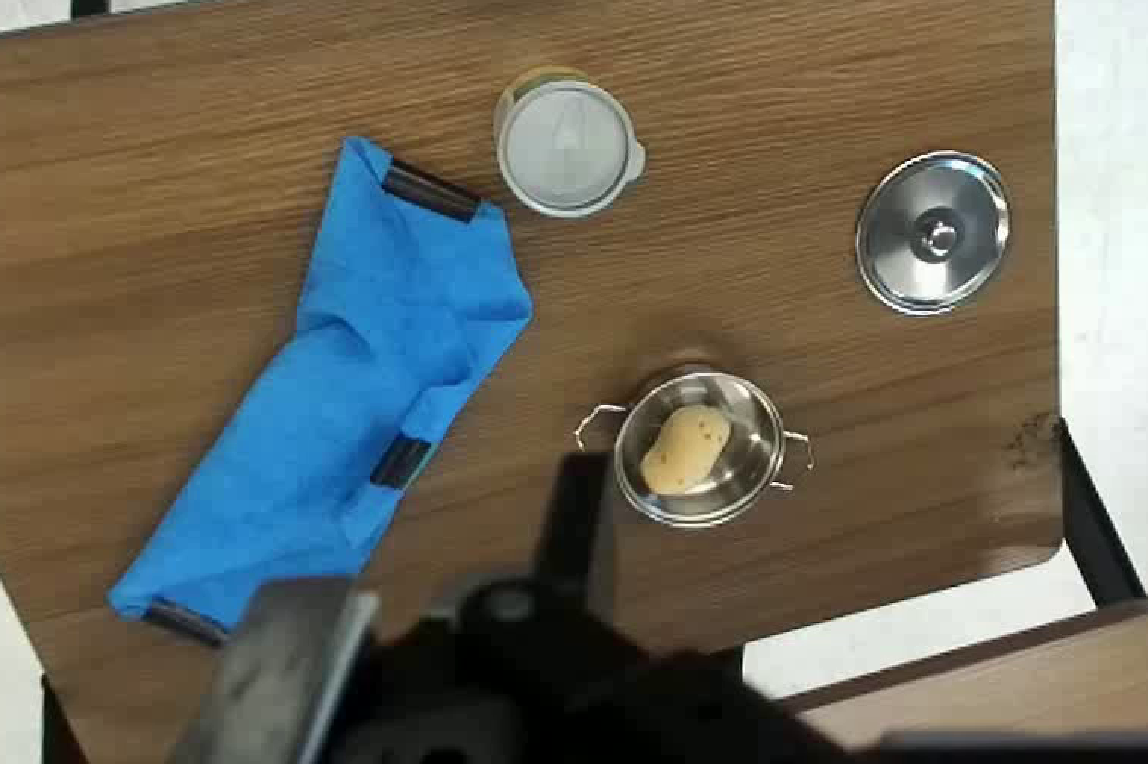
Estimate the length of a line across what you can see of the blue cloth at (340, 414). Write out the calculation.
True span ~ 27.2 cm
Edge pixels: (227, 632), (445, 214)
Apparent span = sqrt((445 - 227)**2 + (632 - 214)**2) = 471 px
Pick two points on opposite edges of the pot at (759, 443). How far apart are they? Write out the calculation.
True span ~ 9.9 cm
Edge pixels: (652, 386), (747, 512)
Apparent span = sqrt((747 - 652)**2 + (512 - 386)**2) = 158 px
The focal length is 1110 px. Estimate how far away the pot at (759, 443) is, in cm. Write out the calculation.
Depth = focal length * true span / apparent span = 1110 * 9.9 / 158 = 69.6 cm
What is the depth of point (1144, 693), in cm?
66.6
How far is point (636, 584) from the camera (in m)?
0.705
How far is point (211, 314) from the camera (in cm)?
58.2
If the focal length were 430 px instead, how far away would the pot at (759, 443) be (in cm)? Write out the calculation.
Depth = focal length * true span / apparent span = 430 * 9.9 / 158 = 26.9 cm
